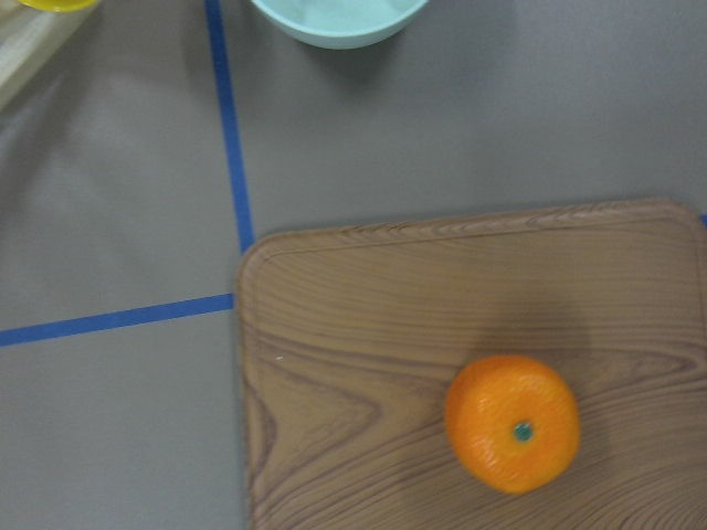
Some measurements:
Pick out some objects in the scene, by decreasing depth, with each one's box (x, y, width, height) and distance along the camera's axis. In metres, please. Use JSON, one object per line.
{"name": "brown wooden tray", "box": [238, 200, 469, 330], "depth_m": 0.313}
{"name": "yellow object", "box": [445, 354, 135, 140], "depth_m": 0.262}

